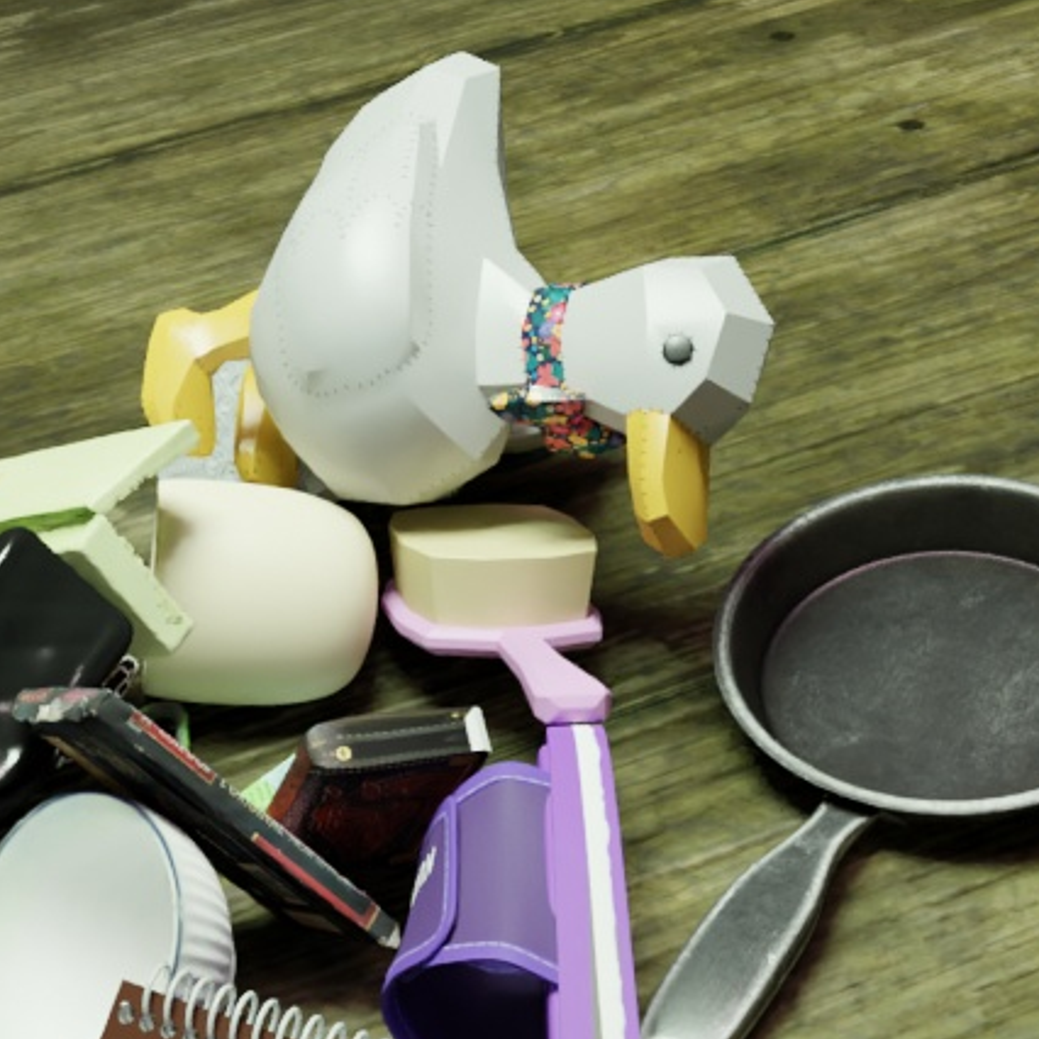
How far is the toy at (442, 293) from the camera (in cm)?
96.4
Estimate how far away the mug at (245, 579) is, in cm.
99.7
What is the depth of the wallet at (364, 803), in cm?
85.5
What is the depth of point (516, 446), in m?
1.059
